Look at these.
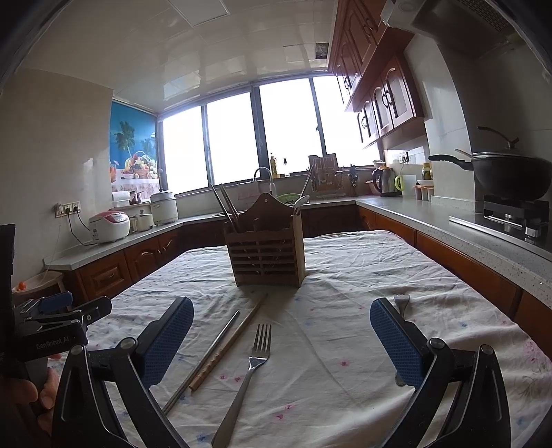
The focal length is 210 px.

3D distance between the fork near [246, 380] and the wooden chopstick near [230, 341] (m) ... 0.07
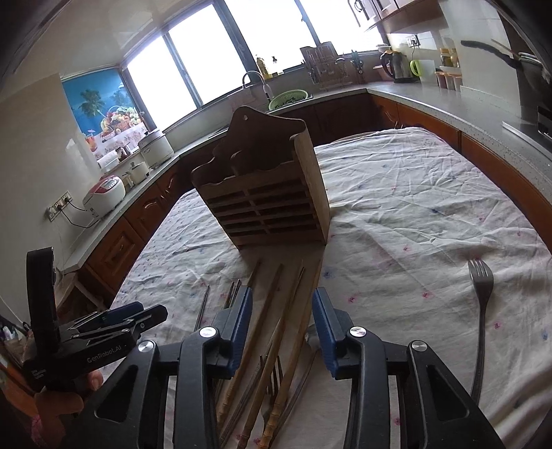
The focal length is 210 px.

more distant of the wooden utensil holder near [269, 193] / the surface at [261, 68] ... surface at [261, 68]
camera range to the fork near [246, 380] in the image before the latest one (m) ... 0.19
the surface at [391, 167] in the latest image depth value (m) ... 0.34
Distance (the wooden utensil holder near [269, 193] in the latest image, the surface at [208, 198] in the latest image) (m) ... 0.09
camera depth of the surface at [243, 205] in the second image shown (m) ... 0.26
